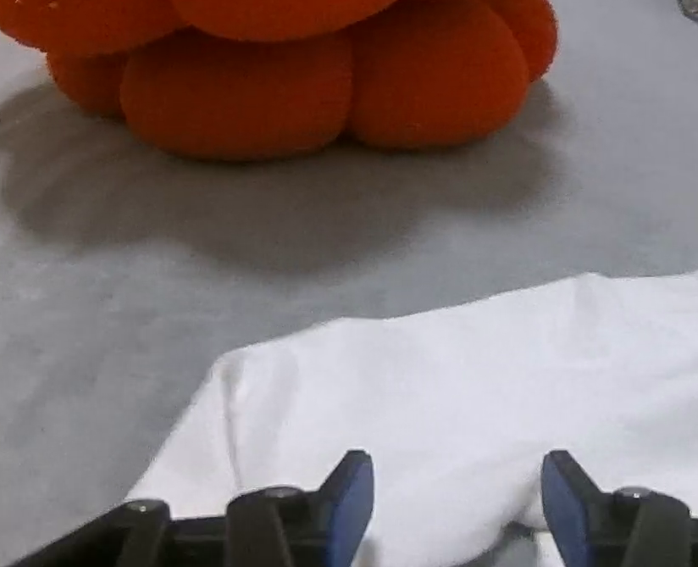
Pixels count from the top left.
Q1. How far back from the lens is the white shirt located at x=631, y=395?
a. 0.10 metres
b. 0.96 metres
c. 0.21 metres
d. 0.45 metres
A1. c. 0.21 metres

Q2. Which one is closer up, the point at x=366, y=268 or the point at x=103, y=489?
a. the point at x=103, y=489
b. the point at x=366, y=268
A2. a. the point at x=103, y=489

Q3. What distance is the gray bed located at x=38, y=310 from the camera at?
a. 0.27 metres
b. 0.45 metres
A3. a. 0.27 metres

